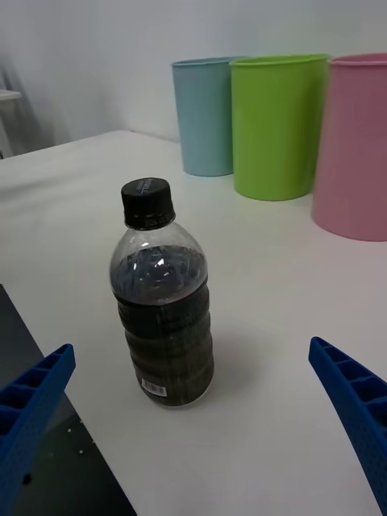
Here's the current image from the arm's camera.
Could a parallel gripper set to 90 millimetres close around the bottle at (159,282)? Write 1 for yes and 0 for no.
1

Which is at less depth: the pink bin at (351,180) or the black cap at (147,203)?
black cap

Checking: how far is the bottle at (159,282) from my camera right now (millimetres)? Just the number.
196

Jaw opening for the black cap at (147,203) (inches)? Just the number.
1.1

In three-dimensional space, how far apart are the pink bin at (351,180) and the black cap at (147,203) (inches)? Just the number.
13.5

